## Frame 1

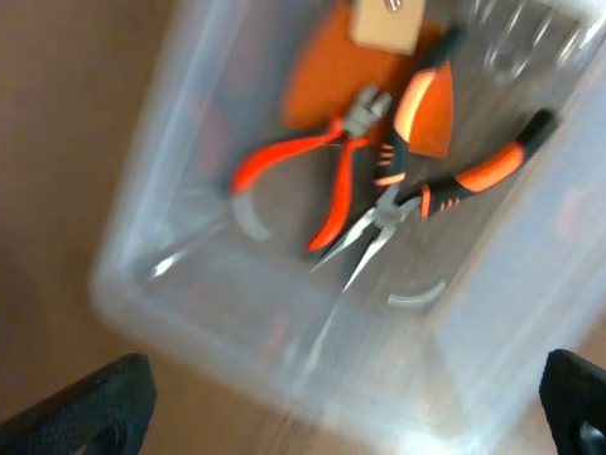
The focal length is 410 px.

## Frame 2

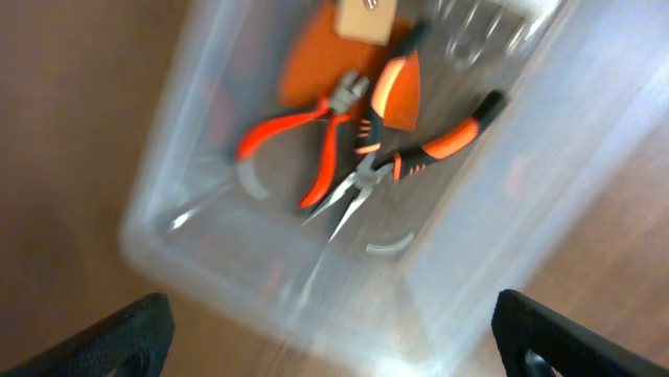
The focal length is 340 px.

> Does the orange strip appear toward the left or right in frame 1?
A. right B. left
A
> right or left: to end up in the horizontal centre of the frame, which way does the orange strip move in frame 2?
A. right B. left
B
